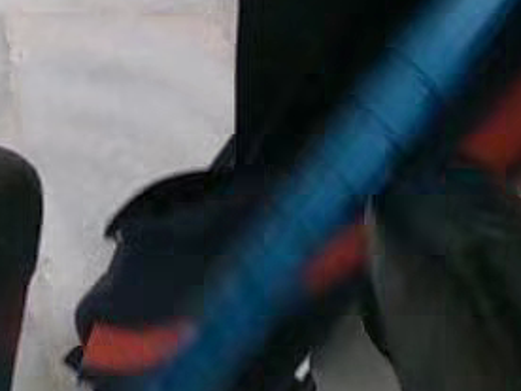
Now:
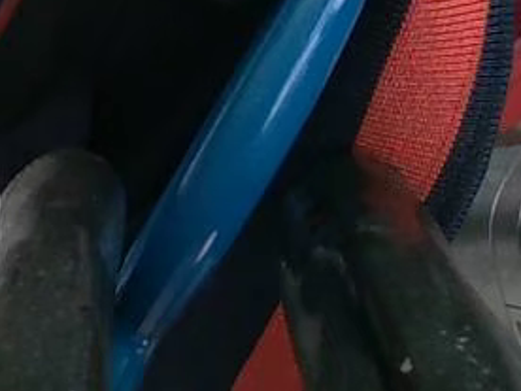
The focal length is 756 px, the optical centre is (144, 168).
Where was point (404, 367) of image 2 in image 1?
on the gripper
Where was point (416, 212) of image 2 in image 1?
on the gripper
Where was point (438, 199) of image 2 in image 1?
on the gripper
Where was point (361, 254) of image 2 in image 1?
on the gripper
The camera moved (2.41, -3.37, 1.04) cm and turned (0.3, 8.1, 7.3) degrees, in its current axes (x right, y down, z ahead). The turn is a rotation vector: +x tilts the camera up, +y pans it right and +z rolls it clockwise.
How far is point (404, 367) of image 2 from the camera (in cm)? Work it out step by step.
Same point in image 1: it moves with the camera, so can't triangulate
Estimated depth ≈ 6.4 cm
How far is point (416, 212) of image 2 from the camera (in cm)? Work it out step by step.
Same point in image 1: it moves with the camera, so can't triangulate
Estimated depth ≈ 8.0 cm
